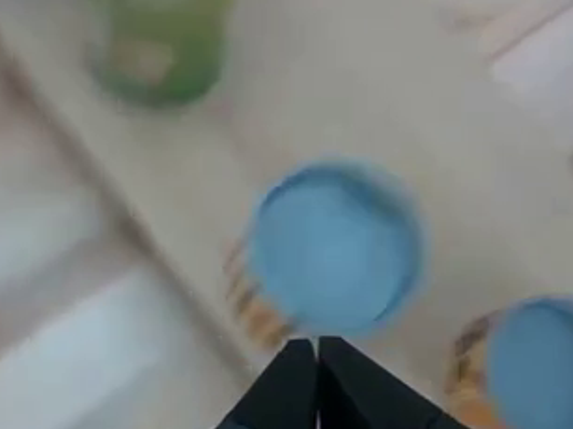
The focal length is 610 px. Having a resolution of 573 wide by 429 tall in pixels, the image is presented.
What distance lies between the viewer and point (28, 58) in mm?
275

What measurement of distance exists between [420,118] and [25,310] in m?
0.215

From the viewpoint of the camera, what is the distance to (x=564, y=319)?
0.841ft

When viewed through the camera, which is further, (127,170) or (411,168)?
(411,168)

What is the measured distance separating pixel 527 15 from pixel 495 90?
11.5cm

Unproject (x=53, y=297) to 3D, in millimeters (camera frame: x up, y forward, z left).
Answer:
(-40, 284, 113)

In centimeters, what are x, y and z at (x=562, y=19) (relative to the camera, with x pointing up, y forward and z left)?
(12.8, 41.6, -18.1)

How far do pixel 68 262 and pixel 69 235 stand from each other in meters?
0.014

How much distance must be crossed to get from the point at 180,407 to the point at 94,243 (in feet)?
0.300

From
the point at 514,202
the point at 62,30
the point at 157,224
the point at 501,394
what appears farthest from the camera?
the point at 514,202

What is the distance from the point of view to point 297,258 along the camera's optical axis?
21.5 centimetres

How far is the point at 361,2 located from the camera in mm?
327

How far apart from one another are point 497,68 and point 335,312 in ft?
0.812

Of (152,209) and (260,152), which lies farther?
(260,152)

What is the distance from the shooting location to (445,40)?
33.1 centimetres

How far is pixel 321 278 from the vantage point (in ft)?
0.704

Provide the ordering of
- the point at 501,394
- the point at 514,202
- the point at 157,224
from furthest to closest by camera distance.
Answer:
the point at 514,202 > the point at 157,224 > the point at 501,394

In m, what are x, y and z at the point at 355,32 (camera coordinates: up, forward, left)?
(0.093, 0.320, -0.035)

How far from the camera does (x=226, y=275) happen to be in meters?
0.261

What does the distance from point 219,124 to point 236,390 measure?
128mm

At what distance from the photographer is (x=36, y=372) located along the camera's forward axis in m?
0.271

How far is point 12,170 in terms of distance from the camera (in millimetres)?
301

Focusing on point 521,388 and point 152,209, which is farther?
point 152,209
